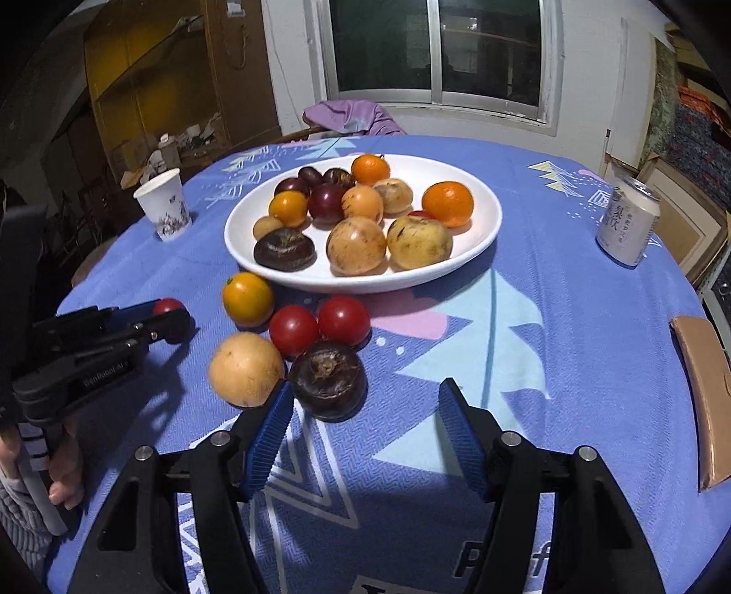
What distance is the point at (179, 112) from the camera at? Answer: ~108.0 cm
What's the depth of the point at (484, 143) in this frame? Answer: ~45.1 cm
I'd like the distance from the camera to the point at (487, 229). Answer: ~20.6 cm
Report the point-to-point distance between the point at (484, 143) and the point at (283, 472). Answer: ~59.7 cm
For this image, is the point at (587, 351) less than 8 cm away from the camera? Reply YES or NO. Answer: NO
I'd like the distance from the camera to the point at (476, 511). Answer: ~10.1 cm
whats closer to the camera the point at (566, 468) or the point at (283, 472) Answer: the point at (566, 468)
